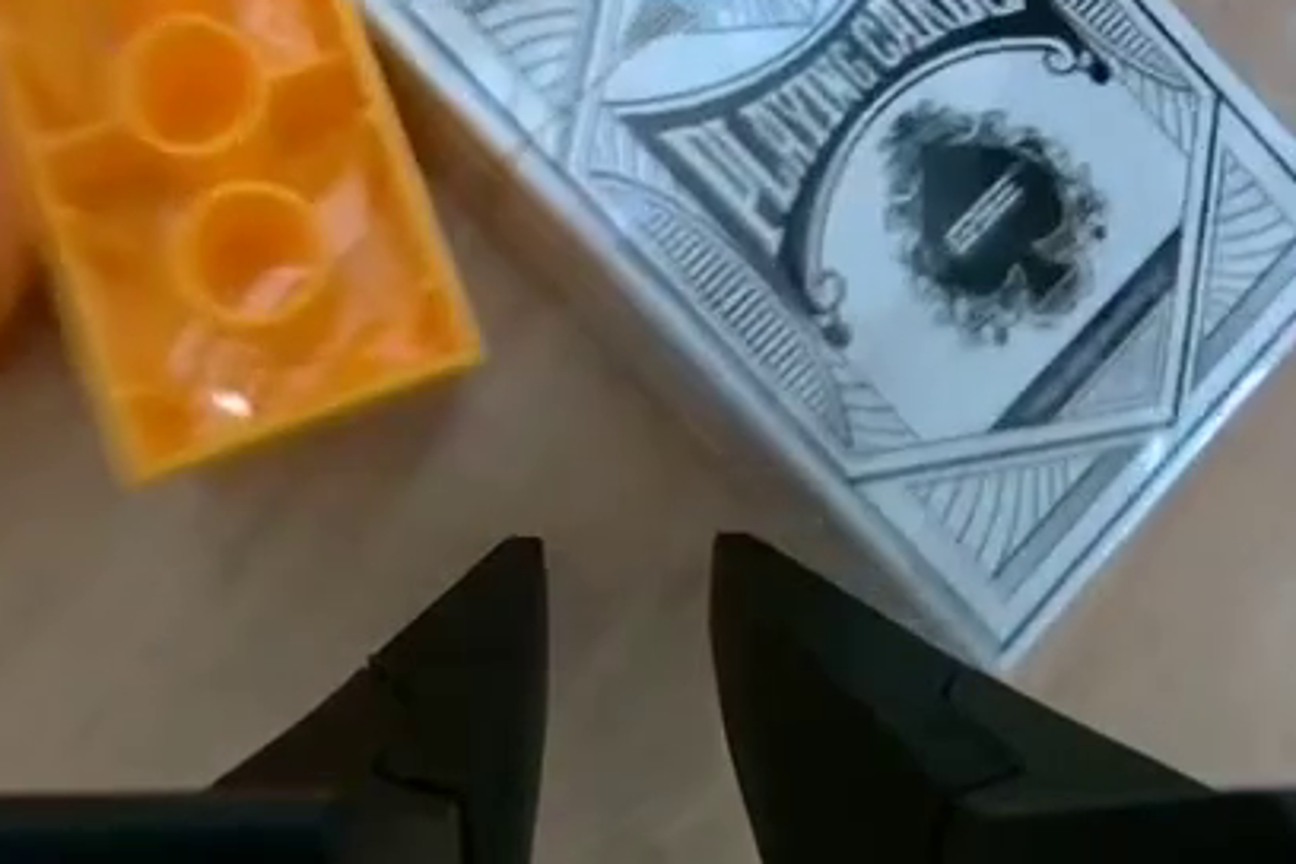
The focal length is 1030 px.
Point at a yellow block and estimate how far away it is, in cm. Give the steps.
Location: (217, 160)
Endpoints: (25, 150), (360, 30)
Size in the image = sqrt((360 - 25)^2 + (150 - 30)^2) = 356 px
Physical size: about 3.0 cm
Distance = focal length * physical size / size in the image = 1030 * 3.0 / 356 = 8.7 cm
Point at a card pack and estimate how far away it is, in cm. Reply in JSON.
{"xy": [900, 223], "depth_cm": 10.0}
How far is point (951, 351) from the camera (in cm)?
9.9
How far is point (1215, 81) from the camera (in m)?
0.107
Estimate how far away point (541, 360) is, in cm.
11.3
